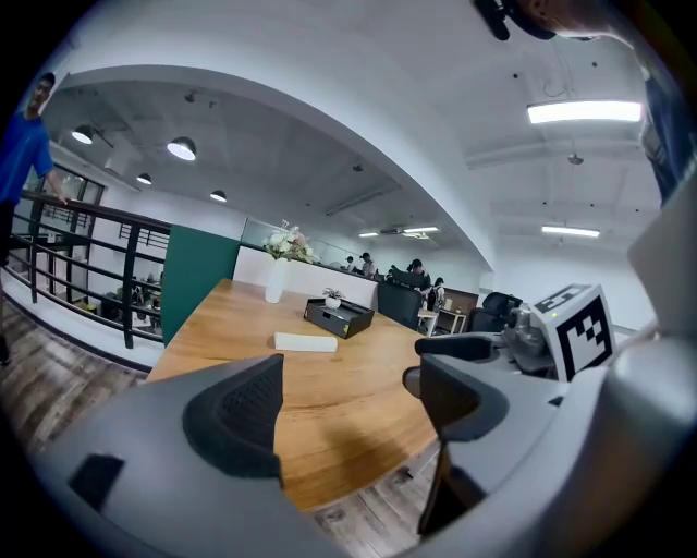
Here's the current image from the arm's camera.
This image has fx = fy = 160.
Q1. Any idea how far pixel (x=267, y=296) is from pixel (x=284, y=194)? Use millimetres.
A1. About 5267 millimetres, straight-line.

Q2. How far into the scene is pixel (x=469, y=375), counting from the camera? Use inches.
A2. It's roughly 2.0 inches from the lens.

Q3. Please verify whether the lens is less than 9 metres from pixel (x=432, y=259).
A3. yes

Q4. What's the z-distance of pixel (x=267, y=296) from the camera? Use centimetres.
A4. I'd estimate 67.2 centimetres.

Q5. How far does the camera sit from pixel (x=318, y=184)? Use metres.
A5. Maybe 4.161 metres.

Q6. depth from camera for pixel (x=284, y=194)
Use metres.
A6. It's about 4.784 metres away.

